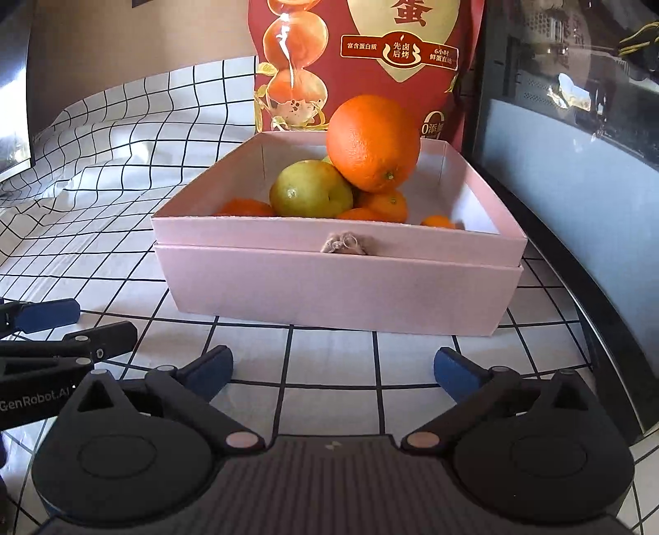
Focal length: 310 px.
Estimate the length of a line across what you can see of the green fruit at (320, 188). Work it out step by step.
True span ≈ 6.0 cm
Edge pixels: (271, 187), (351, 190)
Span in the image = √((351 - 271)² + (190 - 187)²) = 80 px
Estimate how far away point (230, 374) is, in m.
0.134
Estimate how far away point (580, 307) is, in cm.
14.8
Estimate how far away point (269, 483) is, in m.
0.043
